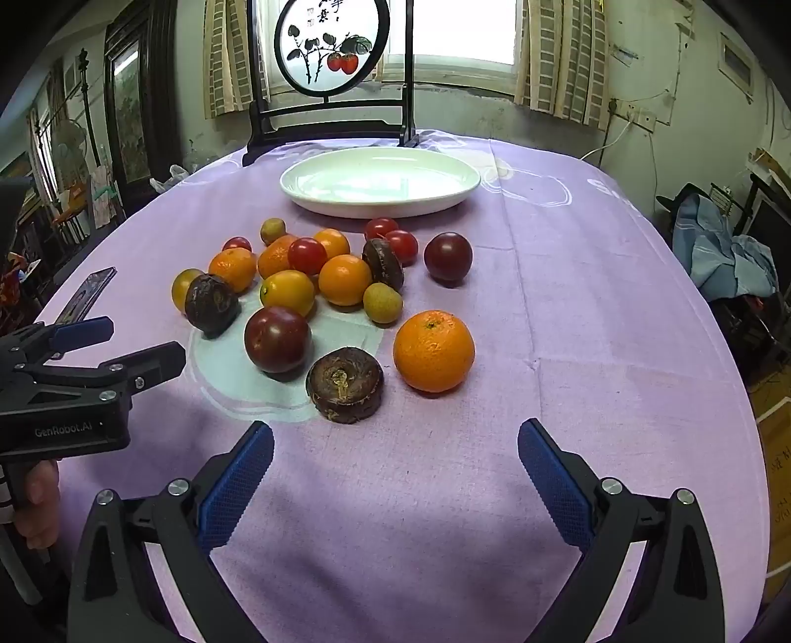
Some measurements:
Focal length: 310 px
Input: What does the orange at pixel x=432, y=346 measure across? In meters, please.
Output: That'd be about 0.044 meters.
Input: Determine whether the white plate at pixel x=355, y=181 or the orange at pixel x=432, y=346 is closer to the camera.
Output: Going with the orange.
